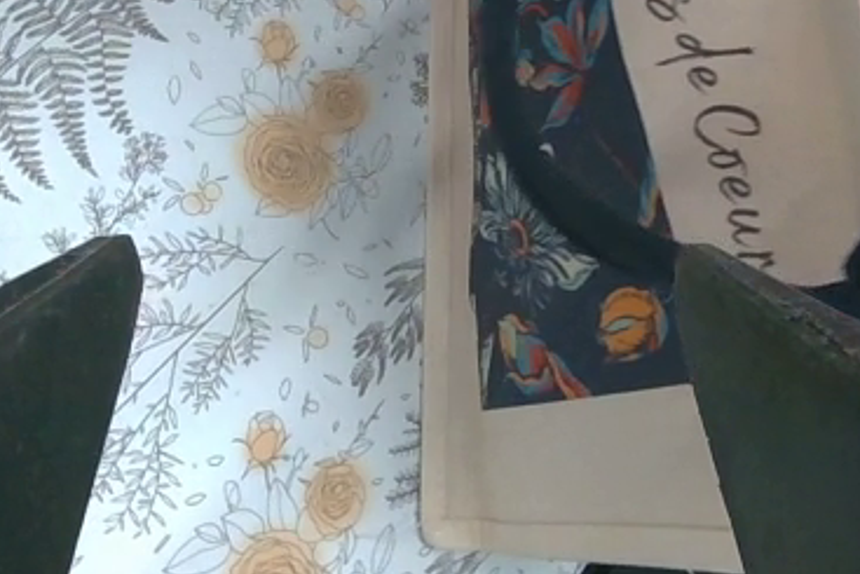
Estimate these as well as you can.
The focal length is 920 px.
Prompt: How far does the hand need to go straight ahead to be even with the bag seen at 657,62? No need to be exact.
Response: 5 inches from the fingertips.

Prompt: How far is the bag seen at 657,62 laterally from where the fingertips are? No need to be exact.
Response: Just about 3 inches to the right.

